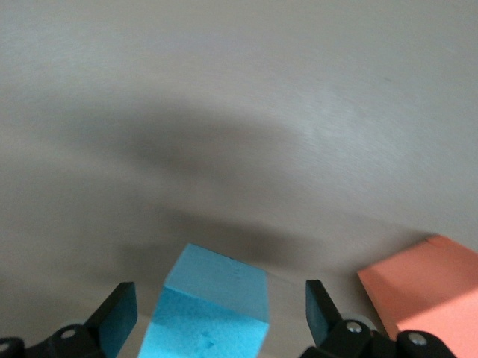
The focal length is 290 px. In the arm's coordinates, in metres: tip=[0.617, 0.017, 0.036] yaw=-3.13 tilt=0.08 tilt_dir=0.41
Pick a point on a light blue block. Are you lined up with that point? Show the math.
Light blue block: at (213, 310)
Spot straight below the gripper: (221, 285)
Offset right in the image: about -0.001 m
Offset up in the image: about -0.002 m
Image right, in the arm's axes = (cos(yaw), sin(yaw)) = (cos(-3.13), sin(-3.13)) = (-1.000, -0.012)
Image up, in the arm's axes = (-sin(yaw), cos(yaw)) = (0.012, -1.000)
Move = offset right * image right + offset up * image up = -0.001 * (-1.000, -0.012) + (-0.002) * (0.012, -1.000) = (0.001, 0.002) m
New position = tip + move = (0.617, 0.017) + (0.001, 0.002) = (0.618, 0.019) m
Length of the move = sqrt(0.001^2 + 0.002^2) = 0.002 m
Lined up (within 0.02 m)? 0.002 < 0.02, so yes
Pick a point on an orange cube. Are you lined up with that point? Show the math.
Orange cube: at (426, 288)
Spot straight below the gripper: (221, 285)
Offset right in the image: about 0.112 m
Offset up in the image: about 0.001 m
Image right, in the arm's axes = (cos(yaw), sin(yaw)) = (cos(-3.13), sin(-3.13)) = (-1.000, -0.012)
Image up, in the arm's axes = (-sin(yaw), cos(yaw)) = (0.012, -1.000)
Move = offset right * image right + offset up * image up = 0.112 * (-1.000, -0.012) + 0.001 * (0.012, -1.000) = (-0.112, -0.002) m
New position = tip + move = (0.617, 0.017) + (-0.112, -0.002) = (0.505, 0.015) m
Length of the move = sqrt((-0.112)^2 + (-0.002)^2) = 0.112 m
Lined up (within 0.02 m)? 0.112 >= 0.02, so no
